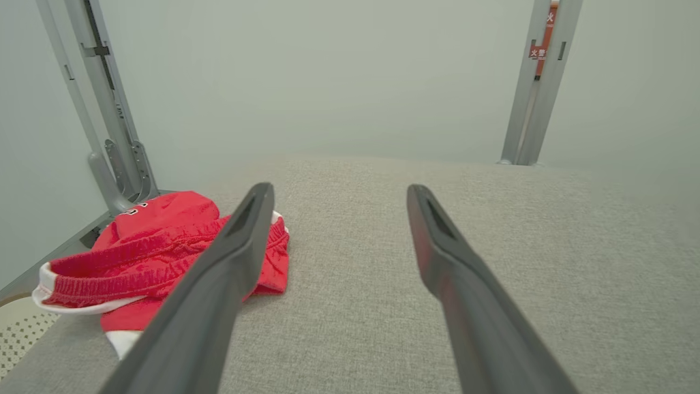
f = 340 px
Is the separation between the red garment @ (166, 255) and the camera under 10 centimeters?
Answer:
no
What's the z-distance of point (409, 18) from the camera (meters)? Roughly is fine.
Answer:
0.66 meters from the camera.
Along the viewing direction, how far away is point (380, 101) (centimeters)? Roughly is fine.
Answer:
About 75 centimeters.
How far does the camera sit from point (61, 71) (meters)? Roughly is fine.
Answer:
Around 0.69 meters.
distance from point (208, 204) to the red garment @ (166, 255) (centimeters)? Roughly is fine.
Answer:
About 7 centimeters, straight-line.
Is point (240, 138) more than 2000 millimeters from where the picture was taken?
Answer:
no
